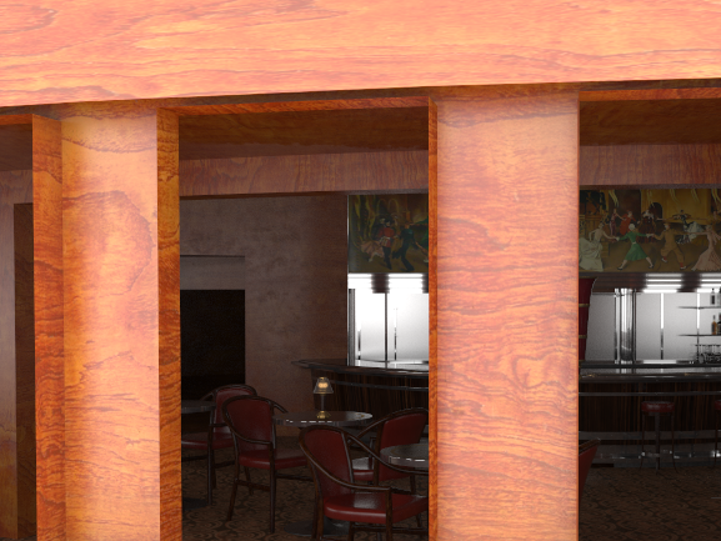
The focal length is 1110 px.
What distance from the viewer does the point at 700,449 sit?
12321 mm

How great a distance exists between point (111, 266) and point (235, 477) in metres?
3.89

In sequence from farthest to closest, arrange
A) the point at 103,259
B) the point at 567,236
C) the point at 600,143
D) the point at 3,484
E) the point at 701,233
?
the point at 701,233
the point at 3,484
the point at 600,143
the point at 103,259
the point at 567,236

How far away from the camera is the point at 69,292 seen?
3666 mm

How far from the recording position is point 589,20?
3079 millimetres

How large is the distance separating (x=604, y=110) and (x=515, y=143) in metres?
1.44

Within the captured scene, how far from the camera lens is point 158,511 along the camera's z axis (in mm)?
3559

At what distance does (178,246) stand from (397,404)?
32.2ft

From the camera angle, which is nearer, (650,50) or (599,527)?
(650,50)

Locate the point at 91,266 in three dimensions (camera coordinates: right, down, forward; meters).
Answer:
(-0.87, -0.01, 3.64)

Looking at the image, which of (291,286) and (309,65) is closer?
(309,65)

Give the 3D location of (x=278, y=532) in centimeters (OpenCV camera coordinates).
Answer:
(-52, 165, 690)

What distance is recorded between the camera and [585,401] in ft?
40.0

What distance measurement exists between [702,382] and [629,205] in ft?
11.8

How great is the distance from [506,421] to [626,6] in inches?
48.7

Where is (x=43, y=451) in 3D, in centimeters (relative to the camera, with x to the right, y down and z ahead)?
(-101, 58, 354)

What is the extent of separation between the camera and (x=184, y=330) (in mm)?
27586

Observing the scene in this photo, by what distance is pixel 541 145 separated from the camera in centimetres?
330

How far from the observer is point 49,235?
360 cm

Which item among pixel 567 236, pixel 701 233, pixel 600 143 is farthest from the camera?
pixel 701 233

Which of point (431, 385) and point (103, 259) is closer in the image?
point (431, 385)

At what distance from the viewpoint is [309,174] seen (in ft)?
19.9

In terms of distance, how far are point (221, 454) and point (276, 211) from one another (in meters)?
3.53
